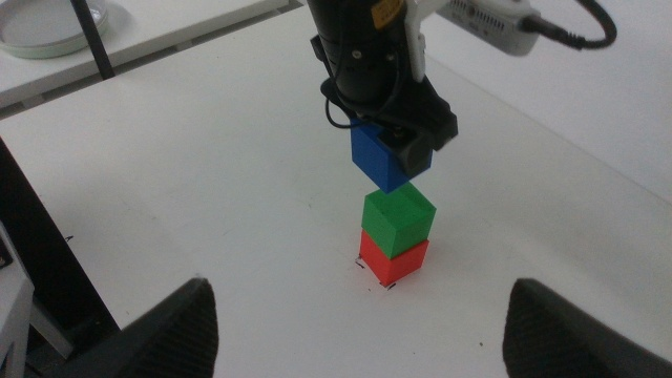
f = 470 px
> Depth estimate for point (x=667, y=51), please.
52.8 cm.
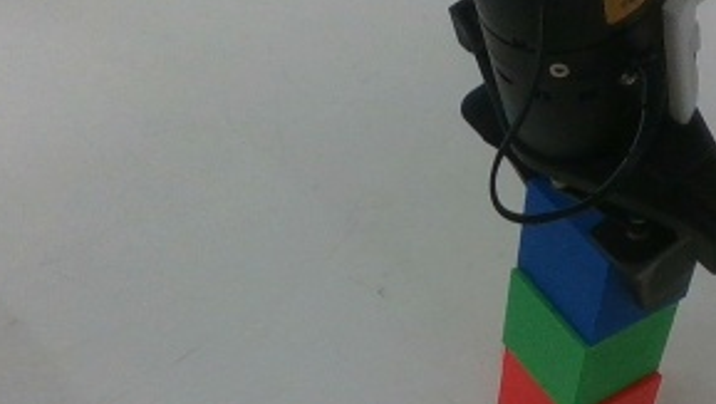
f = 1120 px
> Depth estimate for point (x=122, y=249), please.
59.1 cm.
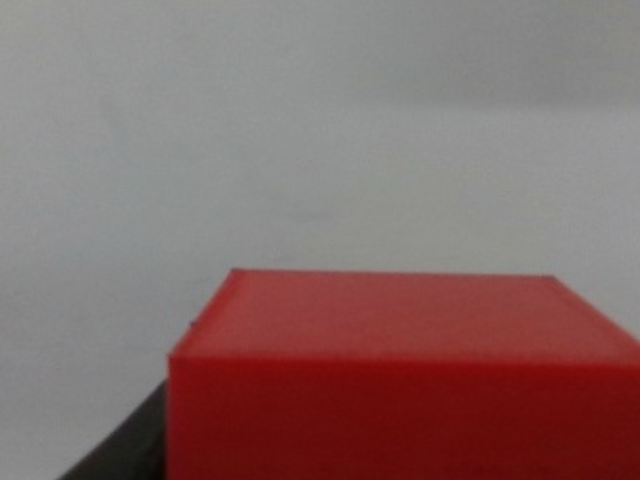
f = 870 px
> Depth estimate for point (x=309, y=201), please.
21.3 cm.
